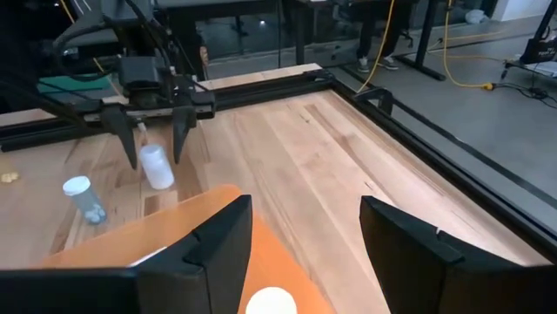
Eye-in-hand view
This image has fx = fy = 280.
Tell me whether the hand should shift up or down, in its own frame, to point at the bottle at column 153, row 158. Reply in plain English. In the tool frame, the vertical direction toward the bottle at column 153, row 158 is down.
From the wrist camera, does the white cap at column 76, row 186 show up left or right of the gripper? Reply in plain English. left
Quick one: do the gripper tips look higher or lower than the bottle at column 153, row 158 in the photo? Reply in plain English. The gripper tips are lower in the photo.
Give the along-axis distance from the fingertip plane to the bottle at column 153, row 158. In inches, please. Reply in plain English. Something like 10.1 inches.
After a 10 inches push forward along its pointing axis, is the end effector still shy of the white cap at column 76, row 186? no
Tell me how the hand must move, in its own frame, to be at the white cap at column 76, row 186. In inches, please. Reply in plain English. It's 10.0 inches to the left, 3.5 inches down and 7.8 inches forward.
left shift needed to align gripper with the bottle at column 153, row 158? yes
